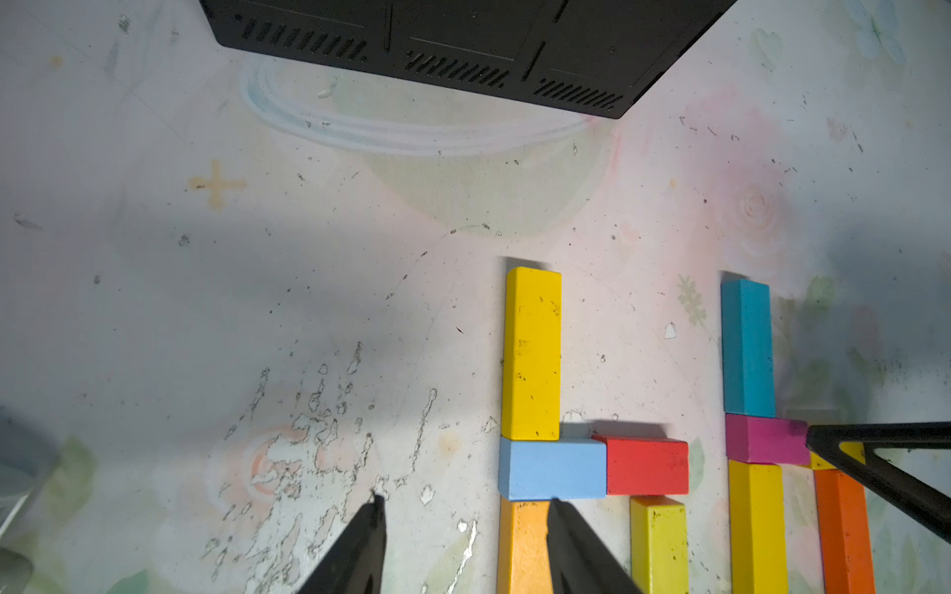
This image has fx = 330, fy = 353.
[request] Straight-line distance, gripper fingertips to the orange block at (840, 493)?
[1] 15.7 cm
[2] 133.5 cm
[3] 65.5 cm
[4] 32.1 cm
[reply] [4]
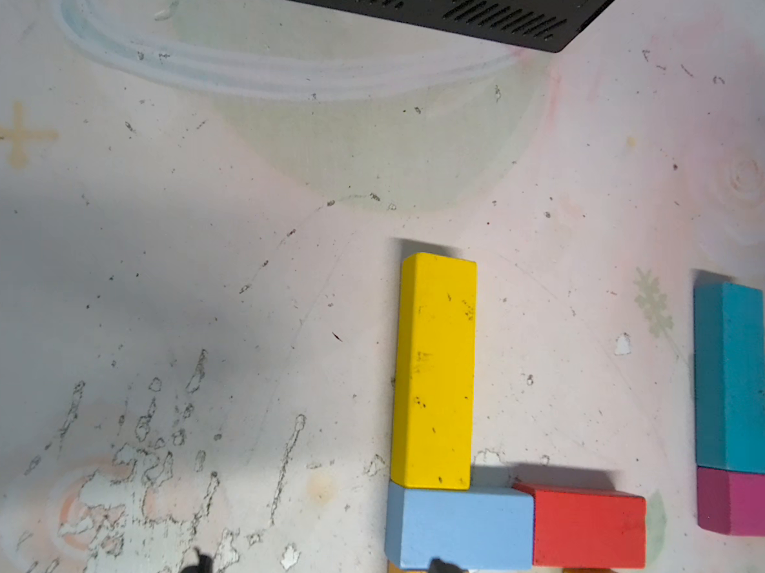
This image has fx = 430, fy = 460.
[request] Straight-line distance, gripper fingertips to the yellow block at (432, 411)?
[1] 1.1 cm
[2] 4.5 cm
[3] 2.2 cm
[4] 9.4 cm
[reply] [4]
